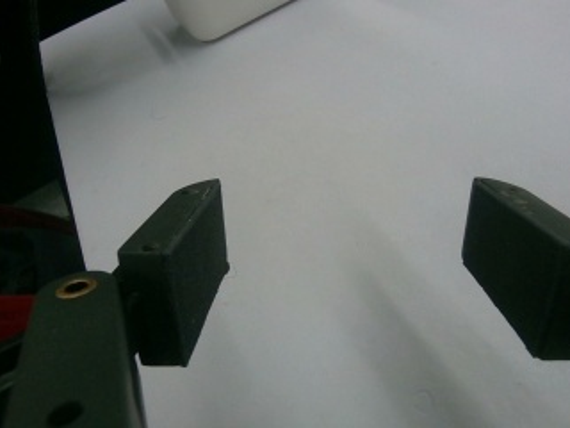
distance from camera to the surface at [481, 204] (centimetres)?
I'd estimate 9.6 cm.
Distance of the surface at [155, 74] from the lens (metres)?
Estimated at 0.358 m.
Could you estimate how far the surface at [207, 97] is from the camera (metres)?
About 0.306 m.
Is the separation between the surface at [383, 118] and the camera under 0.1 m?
No.
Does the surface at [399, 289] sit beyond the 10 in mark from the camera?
No.
